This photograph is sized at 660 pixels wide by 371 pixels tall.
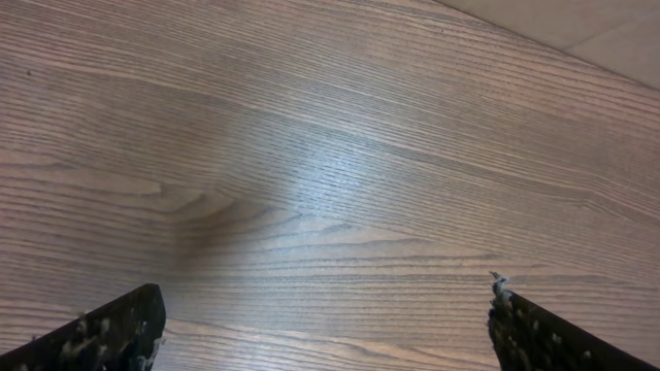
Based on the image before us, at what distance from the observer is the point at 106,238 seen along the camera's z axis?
11.80 inches

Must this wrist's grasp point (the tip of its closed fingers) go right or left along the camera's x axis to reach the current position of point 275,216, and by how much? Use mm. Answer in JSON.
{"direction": "left", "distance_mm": 55}

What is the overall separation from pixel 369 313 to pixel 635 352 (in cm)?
39.9

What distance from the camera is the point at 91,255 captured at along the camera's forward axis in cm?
29.7

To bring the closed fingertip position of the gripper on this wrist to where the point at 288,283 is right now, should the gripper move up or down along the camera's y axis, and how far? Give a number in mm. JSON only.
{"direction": "down", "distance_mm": 66}

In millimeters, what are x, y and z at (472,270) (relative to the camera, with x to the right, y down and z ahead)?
(165, 99, 392)

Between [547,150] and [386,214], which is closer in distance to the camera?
[386,214]

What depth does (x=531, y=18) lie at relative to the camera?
1.165ft

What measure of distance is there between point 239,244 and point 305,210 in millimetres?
73

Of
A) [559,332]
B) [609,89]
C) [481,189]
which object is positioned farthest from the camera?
[609,89]

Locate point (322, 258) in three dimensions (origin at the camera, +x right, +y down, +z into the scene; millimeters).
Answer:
(-10, 75, 348)

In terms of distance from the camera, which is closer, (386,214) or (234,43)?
(234,43)

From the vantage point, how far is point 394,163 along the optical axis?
36.3 centimetres

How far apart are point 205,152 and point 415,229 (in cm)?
23.3

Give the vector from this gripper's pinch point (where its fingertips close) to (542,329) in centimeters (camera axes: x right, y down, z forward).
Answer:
(4.7, -0.2, -2.3)

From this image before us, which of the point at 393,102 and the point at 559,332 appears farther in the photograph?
the point at 393,102

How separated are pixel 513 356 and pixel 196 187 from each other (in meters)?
0.293

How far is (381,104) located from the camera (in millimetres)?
357

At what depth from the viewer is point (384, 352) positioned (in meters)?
0.369

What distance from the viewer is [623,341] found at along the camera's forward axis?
1.481 feet

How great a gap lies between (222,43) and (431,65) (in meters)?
0.221

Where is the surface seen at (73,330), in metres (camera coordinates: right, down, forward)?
(-0.051, 0.029, 0.066)

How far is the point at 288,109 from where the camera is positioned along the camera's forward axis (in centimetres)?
33.4

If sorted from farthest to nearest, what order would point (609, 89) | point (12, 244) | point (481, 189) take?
point (609, 89)
point (481, 189)
point (12, 244)

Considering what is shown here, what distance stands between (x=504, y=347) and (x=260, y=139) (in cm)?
28.2

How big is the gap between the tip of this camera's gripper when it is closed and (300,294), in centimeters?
26.3

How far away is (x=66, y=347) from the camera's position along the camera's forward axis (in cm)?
6.2
